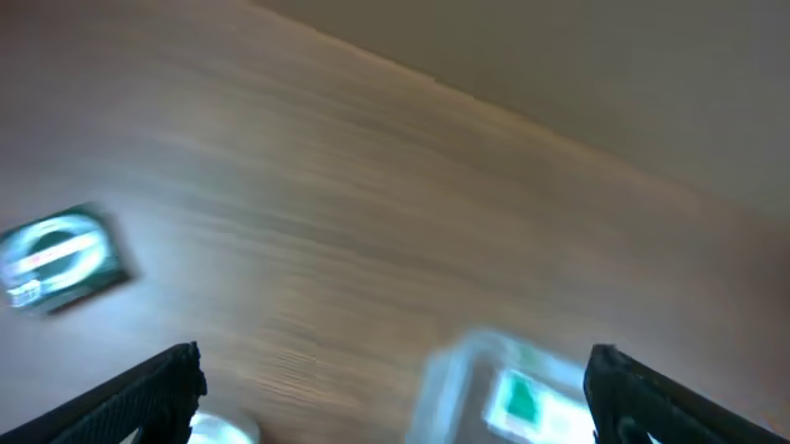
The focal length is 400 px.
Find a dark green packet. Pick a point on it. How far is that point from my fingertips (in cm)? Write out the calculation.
Where the fingertips would meet: at (392, 364), depth ≈ 9.5 cm
Dark green packet: at (58, 250), depth ≈ 29.4 cm
Ahead = object depth − fingertip depth = 29.4 − 9.5 = 19.9 cm
Right of the fingertips ≈ -25.0 cm
Down from the fingertips ≈ -1.3 cm
Straight-line distance = √(ahead² + right² + down²) = √(19.9² + (-25.0)² + (-1.3)²) = 32.0 cm
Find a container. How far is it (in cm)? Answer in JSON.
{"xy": [503, 395], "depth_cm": 35.1}
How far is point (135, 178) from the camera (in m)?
0.353
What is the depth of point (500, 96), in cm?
48.9
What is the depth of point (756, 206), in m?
0.565
